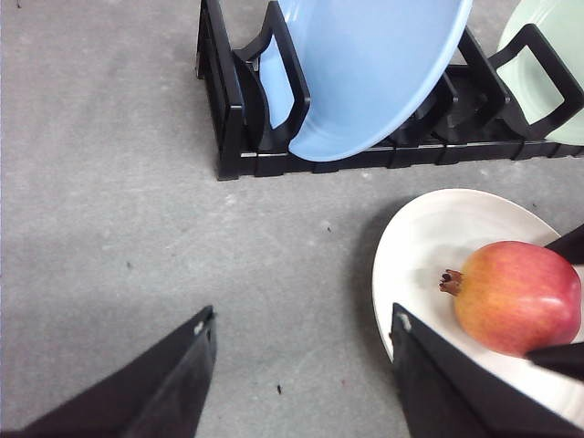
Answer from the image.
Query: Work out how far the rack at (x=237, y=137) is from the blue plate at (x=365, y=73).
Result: around 10.7 cm
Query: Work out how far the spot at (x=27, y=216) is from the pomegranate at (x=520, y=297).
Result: around 31.7 cm
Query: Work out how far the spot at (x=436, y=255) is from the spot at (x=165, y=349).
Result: around 28.0 cm
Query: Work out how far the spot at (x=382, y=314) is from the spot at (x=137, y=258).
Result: around 16.9 cm
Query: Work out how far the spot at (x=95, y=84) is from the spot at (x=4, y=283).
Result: around 17.2 cm
